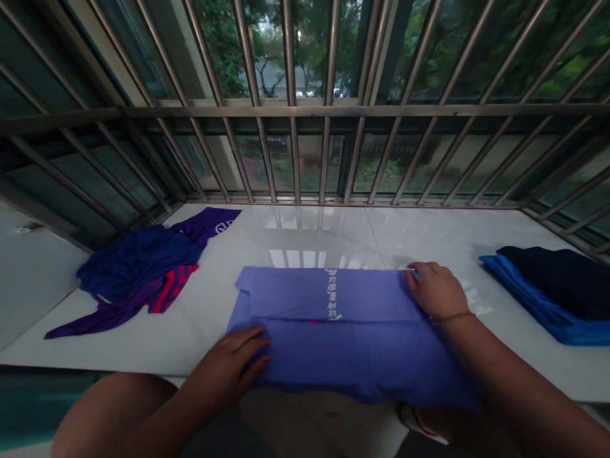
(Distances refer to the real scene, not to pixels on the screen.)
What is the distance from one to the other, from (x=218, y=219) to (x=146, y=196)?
270 millimetres

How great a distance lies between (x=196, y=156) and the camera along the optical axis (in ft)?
3.131

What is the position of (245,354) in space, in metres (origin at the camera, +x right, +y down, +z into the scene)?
(-0.101, 0.279, 0.346)

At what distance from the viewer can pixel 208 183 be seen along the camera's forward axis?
102.0cm

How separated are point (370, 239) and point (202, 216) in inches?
30.08

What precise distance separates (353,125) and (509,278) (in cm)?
68.5

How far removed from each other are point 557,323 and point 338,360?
1.502 feet

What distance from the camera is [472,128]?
1.957ft

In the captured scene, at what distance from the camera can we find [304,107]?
519mm

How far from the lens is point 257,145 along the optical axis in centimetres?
285.6

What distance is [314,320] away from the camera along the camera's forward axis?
0.448 m

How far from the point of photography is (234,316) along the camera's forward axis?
46.2 centimetres

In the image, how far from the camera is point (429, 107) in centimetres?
50.5

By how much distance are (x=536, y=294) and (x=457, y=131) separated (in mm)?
590

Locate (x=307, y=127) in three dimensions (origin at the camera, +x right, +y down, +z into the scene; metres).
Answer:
(0.006, -0.405, 0.579)

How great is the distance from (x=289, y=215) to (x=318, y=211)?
0.142 meters

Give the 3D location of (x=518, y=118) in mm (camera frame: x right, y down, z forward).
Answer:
(585, -399, 518)

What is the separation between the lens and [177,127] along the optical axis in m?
0.640
